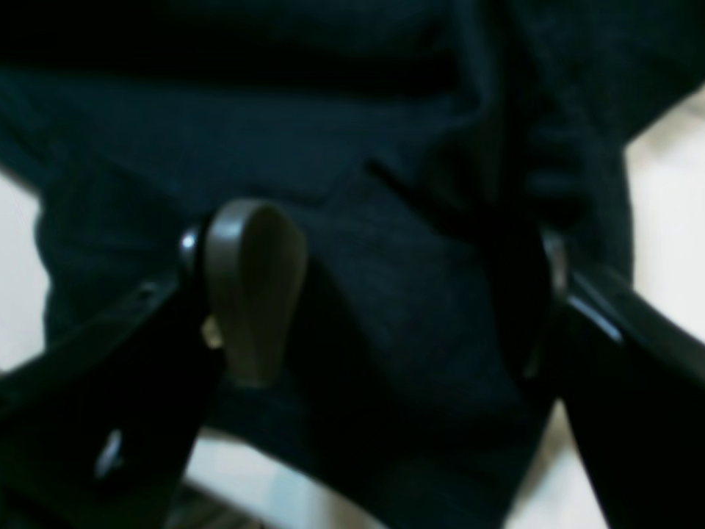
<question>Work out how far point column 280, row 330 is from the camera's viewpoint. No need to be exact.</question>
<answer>Approx. 94 millimeters</answer>
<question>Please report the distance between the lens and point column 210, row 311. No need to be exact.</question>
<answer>Approx. 83 millimeters</answer>
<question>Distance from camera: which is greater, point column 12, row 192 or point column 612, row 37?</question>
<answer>Point column 12, row 192</answer>
